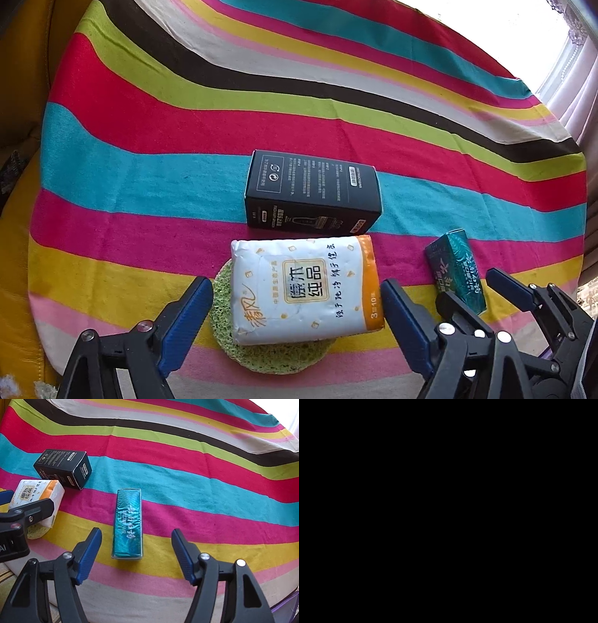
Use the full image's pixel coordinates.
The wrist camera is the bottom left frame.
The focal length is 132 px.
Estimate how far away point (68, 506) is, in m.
0.16
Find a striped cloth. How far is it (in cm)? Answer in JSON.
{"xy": [199, 468], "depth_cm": 20.3}
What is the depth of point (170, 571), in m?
0.12
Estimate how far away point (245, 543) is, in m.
0.13
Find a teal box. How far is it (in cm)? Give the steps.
Pixel: (128, 524)
Edge pixels: (114, 524), (141, 524)
Size in pixels = 141 − 114 = 27 px
True size ≈ 2.5 cm
Depth = focal length × true size ÷ size in pixels = 132 × 2.5 ÷ 27 = 12.2 cm
